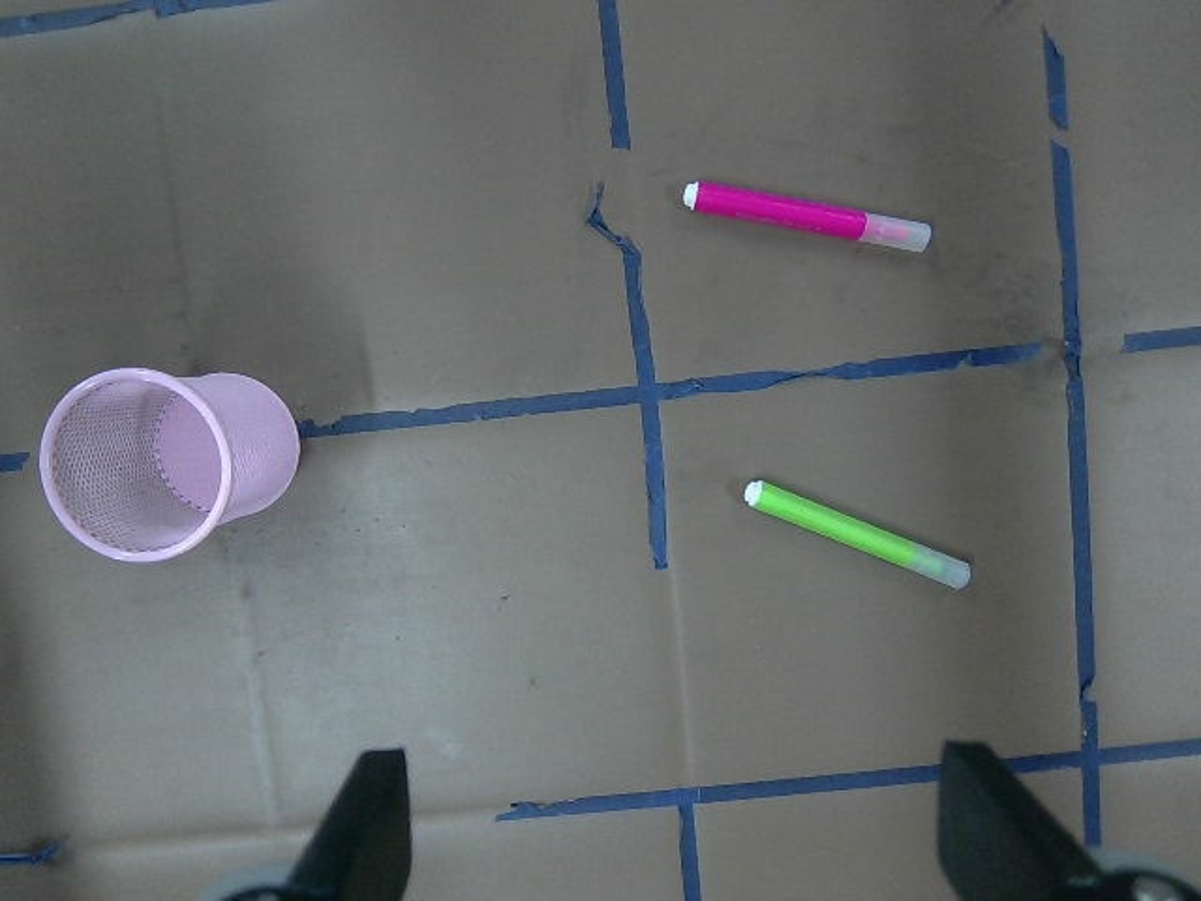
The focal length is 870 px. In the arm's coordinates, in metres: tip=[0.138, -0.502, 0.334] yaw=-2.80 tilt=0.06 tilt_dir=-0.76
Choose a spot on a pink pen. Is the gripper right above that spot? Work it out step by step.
Pink pen: pixel (710, 198)
Spot straight below the gripper: (642, 526)
Error right in the image ≈ 0.038 m
Error up in the image ≈ 0.180 m
Image right, in the arm's axes = (cos(yaw), sin(yaw)) = (cos(-2.80), sin(-2.80)) = (-0.942, -0.335)
Image up, in the arm's axes = (-sin(yaw), cos(yaw)) = (0.335, -0.942)
Move = error right × image right + error up × image up = 0.038 × (-0.942, -0.335) + 0.180 × (0.335, -0.942) = (0.025, -0.182) m
New position = tip + move = (0.138, -0.502) + (0.025, -0.182) = (0.163, -0.684) m
Distance to move = √(0.025² + (-0.182)²) = 0.184 m
Lined up (within 0.02 m)? 0.184 ≥ 0.02, so no
